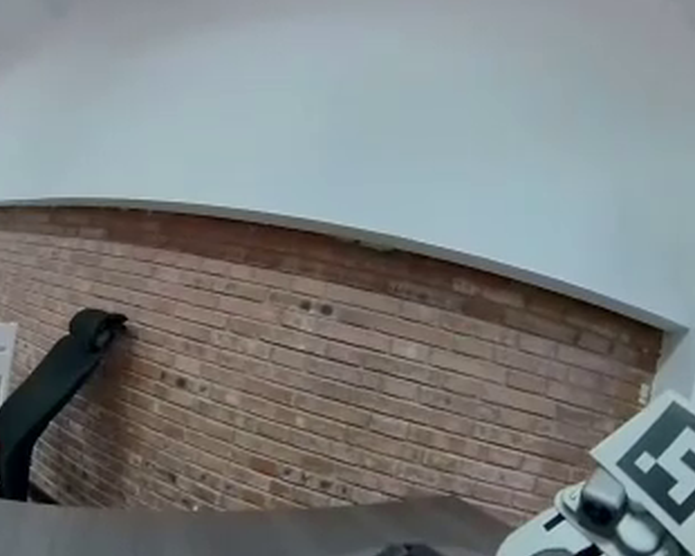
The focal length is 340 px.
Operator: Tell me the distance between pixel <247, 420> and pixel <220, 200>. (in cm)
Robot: My estimate is 70.1 cm.
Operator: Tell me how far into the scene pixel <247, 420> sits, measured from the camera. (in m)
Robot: Approximately 1.007 m.
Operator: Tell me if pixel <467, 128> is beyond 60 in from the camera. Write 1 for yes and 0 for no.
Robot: 0
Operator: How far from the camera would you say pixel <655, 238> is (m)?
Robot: Approximately 0.760 m.
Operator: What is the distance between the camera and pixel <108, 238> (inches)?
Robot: 54.3 in from the camera.
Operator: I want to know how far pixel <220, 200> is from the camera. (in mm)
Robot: Depth: 1099 mm.
